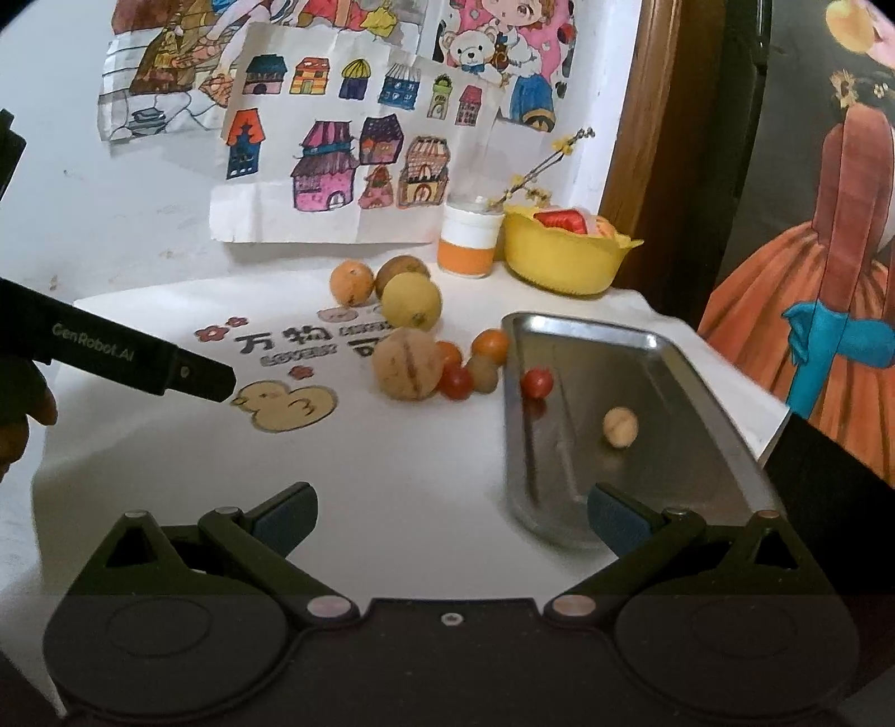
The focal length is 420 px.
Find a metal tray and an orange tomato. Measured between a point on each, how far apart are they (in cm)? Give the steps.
Metal tray: at (700, 448), depth: about 29.6 cm
Orange tomato: at (490, 344), depth: about 34.2 cm
Gap in the image plane: about 19.0 cm
Depth gap = 34.2 - 29.6 = 4.6 cm
Straight-line distance = sqrt(gap in the image plane^2 + depth gap^2) = sqrt(19.0^2 + 4.6^2) = 19.5 cm
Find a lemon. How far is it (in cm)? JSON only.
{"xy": [411, 300], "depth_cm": 35.4}
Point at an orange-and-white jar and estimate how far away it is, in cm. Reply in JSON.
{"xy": [469, 240], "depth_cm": 52.9}
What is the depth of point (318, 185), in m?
0.430
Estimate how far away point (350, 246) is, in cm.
50.4
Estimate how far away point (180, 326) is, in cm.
32.2
